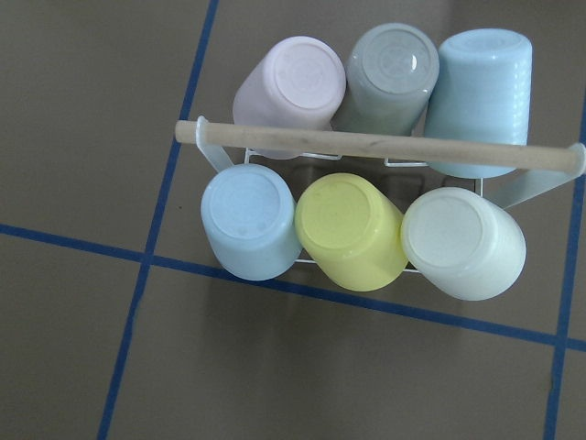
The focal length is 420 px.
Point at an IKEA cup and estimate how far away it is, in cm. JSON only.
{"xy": [247, 202], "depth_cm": 25.8}
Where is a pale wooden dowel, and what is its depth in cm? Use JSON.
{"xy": [259, 137], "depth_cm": 25.0}
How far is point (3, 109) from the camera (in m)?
0.458
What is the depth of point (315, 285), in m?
0.411
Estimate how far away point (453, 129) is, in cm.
29.4
